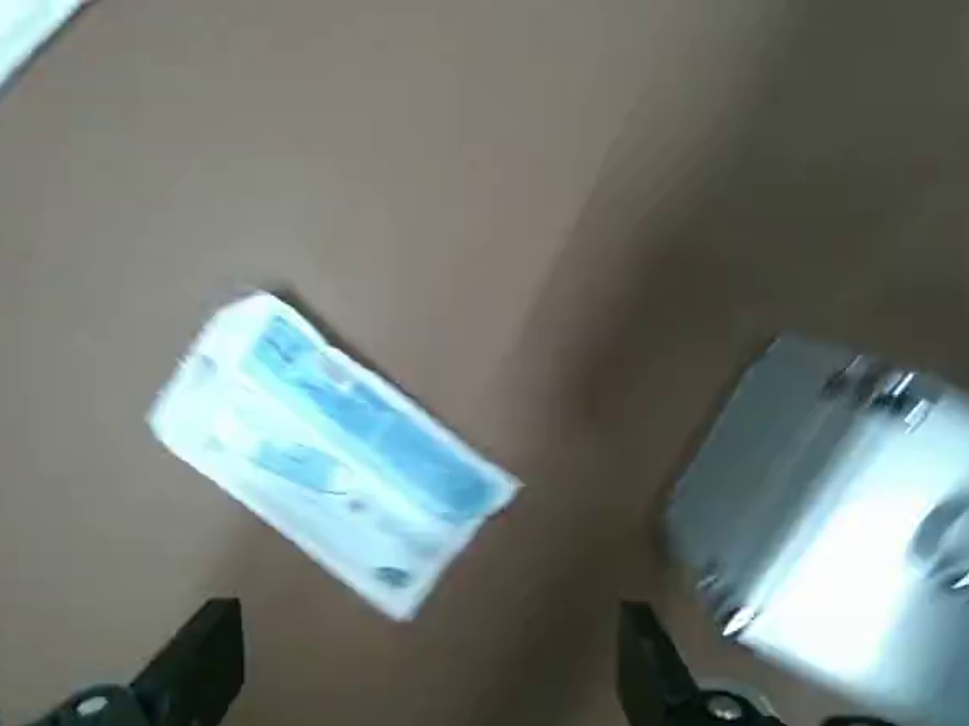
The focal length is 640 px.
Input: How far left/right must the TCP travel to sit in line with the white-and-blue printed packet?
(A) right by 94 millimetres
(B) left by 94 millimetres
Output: (B)
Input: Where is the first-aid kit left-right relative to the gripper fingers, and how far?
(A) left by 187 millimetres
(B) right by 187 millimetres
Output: (B)
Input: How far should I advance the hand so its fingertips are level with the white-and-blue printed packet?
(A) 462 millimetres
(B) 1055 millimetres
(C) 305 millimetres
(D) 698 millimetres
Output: (C)
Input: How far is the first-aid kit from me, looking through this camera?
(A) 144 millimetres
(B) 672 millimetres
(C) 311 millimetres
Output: (C)
